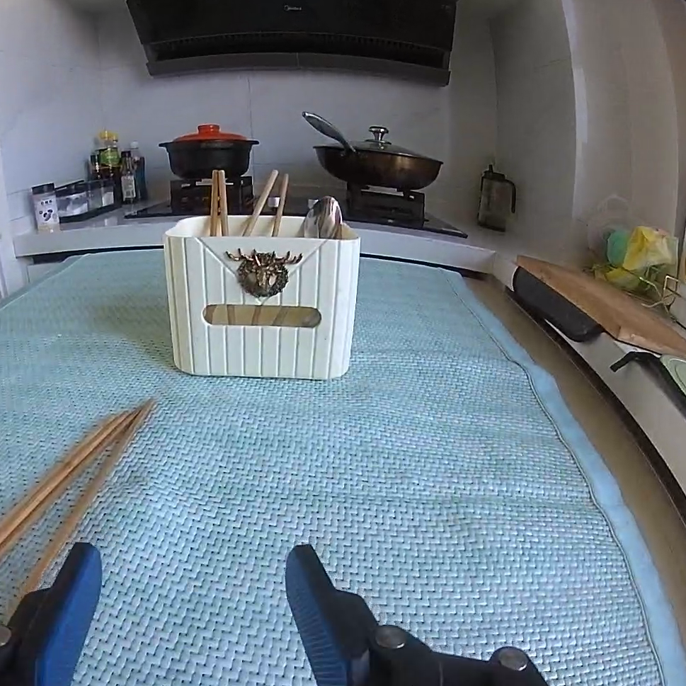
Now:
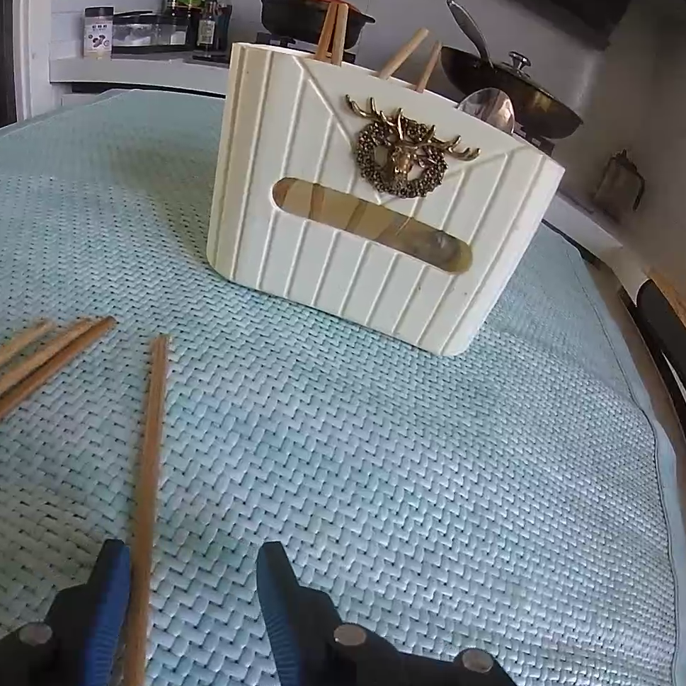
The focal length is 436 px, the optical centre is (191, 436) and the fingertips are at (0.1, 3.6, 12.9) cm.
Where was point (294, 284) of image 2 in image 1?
[229, 365]
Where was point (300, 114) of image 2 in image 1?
[206, 269]
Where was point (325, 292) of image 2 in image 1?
[247, 364]
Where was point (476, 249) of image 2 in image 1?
[321, 310]
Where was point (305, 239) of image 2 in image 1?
[227, 337]
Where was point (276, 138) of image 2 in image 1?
[197, 286]
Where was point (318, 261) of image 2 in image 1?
[238, 347]
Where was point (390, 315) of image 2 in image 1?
[288, 365]
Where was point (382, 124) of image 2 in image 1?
[248, 261]
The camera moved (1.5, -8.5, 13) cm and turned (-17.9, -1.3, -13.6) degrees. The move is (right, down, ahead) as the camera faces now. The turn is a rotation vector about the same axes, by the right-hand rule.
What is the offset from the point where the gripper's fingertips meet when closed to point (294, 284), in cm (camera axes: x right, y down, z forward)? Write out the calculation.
In image 1: (229, 365)
Lens distortion: too large to triangulate
Estimated depth ≈ 20.6 cm
Right of the camera ≈ 5.2 cm
Down from the camera ≈ -7.7 cm
From the fingertips = (right, down, depth) - fingertips = (5.2, -7.7, 20.6) - (0.1, 3.6, 12.9) = (5.1, -11.3, 7.7) cm
Is that point where the fingertips would close? no
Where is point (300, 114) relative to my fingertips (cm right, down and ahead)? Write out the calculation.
In image 1: (206, 269)
Lens distortion: too large to triangulate
Estimated depth ≈ 13.7 cm
Right of the camera ≈ 4.4 cm
Down from the camera ≈ -13.1 cm
From the fingertips = (right, down, depth) - fingertips = (4.4, -13.1, 13.7) - (0.1, 3.6, 12.9) = (4.3, -16.7, 0.8) cm
Is that point where the fingertips would close? no
